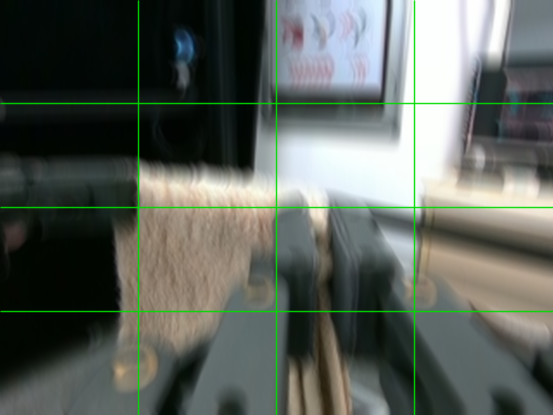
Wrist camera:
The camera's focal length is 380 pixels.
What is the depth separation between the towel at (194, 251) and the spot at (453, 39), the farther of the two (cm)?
Depth difference is 107.2 centimeters.
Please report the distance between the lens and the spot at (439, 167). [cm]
Estimated at 135.5 centimeters.
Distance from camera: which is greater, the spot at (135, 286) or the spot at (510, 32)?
The spot at (510, 32), I'd say.
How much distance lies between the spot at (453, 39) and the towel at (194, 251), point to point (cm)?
That's roughly 136.9 centimeters.
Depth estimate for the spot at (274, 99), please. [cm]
Close to 156.4 centimeters.
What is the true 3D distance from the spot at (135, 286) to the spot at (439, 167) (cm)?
About 136.4 centimeters apart.
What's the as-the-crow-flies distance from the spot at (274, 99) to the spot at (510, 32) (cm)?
Somewhere around 98.2 centimeters.
